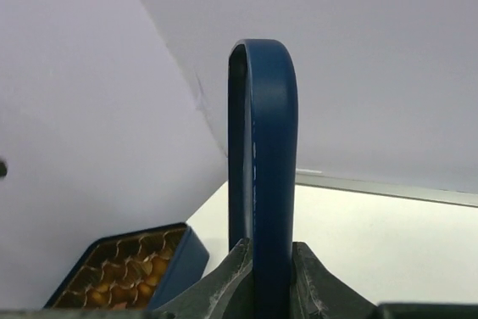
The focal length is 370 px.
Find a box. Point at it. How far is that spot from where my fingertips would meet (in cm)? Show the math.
Where the fingertips would meet: pixel (272, 246), depth ~ 14.9 cm
Box: pixel (136, 267), depth ~ 49.5 cm
Ahead = object depth - fingertip depth = 49.5 - 14.9 = 34.6 cm
Right of the fingertips ~ -19.1 cm
Down from the fingertips ~ 7.1 cm
Straight-line distance = sqrt(ahead**2 + right**2 + down**2) = sqrt(34.6**2 + (-19.1)**2 + 7.1**2) = 40.2 cm
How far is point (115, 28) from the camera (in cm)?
54.6
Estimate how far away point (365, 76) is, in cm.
43.4
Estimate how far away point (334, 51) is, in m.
0.435
